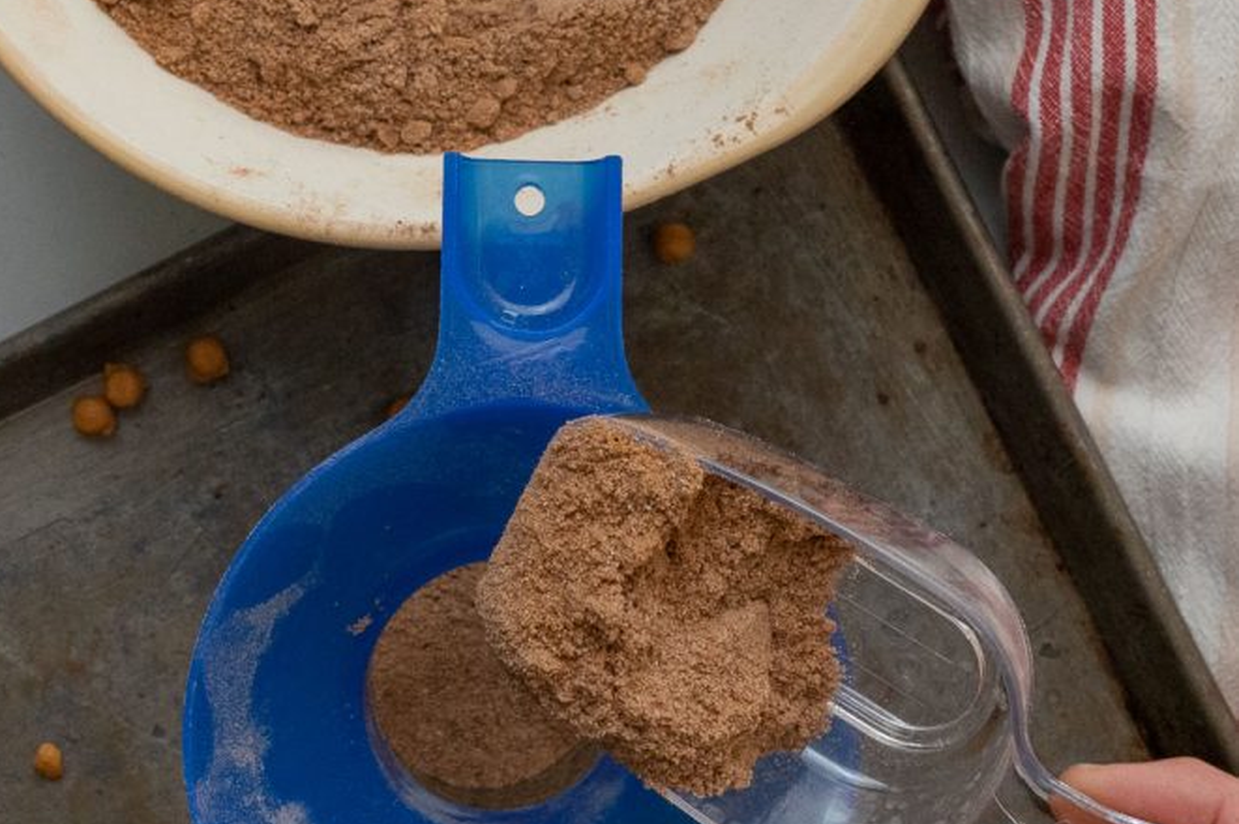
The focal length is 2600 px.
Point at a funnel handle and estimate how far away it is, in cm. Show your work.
Pixel: (531, 287)
Edges: (529, 161), (533, 399)
Span in pixels = √((533 - 529)² + (399 - 161)²) = 238 px
Real span ≈ 4.9 cm
Depth = focal length · real span / span in pixels = 2600 · 4.9 / 238 = 53.5 cm
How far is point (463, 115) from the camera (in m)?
0.55
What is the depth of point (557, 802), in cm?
58.9
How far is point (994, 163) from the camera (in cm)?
62.9
